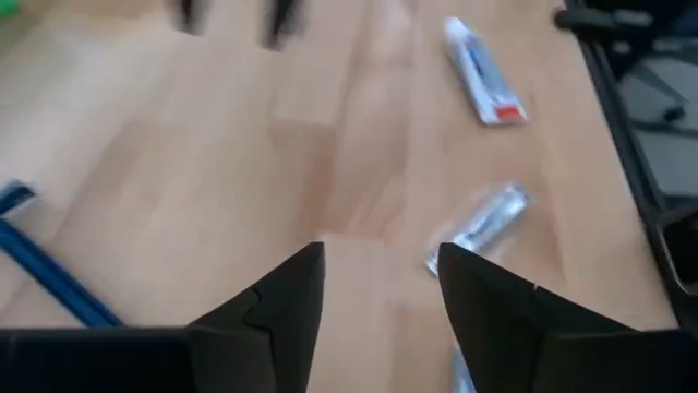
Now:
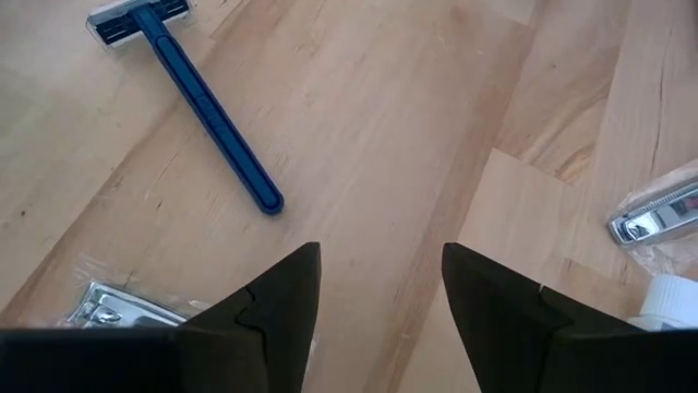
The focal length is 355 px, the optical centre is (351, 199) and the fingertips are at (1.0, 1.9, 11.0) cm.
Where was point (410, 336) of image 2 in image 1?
out of view
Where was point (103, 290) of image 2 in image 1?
out of view
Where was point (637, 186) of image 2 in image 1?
[441, 226]
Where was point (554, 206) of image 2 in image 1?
[379, 263]
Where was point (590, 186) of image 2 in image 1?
[405, 237]
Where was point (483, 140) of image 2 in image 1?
[310, 226]
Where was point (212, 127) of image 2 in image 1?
[57, 291]
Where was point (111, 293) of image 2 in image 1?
out of view
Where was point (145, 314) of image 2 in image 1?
out of view
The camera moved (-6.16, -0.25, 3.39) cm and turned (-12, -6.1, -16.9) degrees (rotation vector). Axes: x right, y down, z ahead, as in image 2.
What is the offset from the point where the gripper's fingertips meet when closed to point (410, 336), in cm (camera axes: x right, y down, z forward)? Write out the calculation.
Same point in image 1: out of view, so can't triangulate
Depth ≈ 13.6 cm
Right of the camera = (x - centre x) × depth / focal length = (410 - 351) × 13.6 / 355 = 2.3 cm
Down from the camera = (y - centre y) × depth / focal length = (336 - 199) × 13.6 / 355 = 5.2 cm
Offset = (right, down, depth) - fingertips = (2.3, 5.2, 13.6) - (1.0, 1.9, 11.0) = (1.3, 3.3, 2.6) cm
Between the fingers? no
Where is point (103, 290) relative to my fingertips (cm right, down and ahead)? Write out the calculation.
Same point in image 1: out of view, so can't triangulate
Depth ≈ 12.0 cm
Right of the camera = (x - centre x) × depth / focal length = (103 - 351) × 12.0 / 355 = -8.4 cm
Down from the camera = (y - centre y) × depth / focal length = (290 - 199) × 12.0 / 355 = 3.1 cm
Offset = (right, down, depth) - fingertips = (-8.4, 3.1, 12.0) - (1.0, 1.9, 11.0) = (-9.4, 1.2, 1.0) cm
Between the fingers? no
